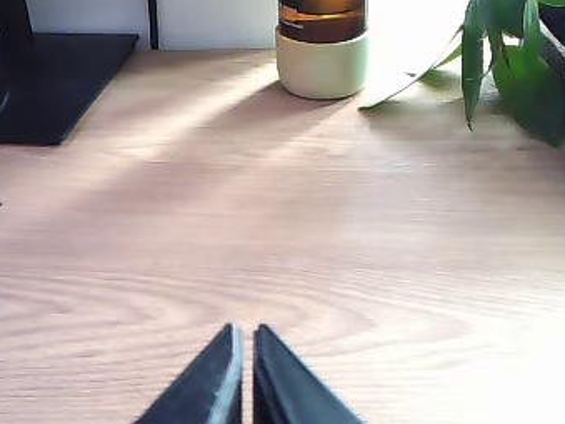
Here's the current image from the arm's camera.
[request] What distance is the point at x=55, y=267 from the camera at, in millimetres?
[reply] 351
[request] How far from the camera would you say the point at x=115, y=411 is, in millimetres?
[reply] 277
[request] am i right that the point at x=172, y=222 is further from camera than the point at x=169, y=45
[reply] no
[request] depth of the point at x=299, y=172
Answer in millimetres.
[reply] 418
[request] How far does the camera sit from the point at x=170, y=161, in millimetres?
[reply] 434
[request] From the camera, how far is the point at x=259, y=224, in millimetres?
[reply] 376
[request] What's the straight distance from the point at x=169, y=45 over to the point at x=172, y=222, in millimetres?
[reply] 259
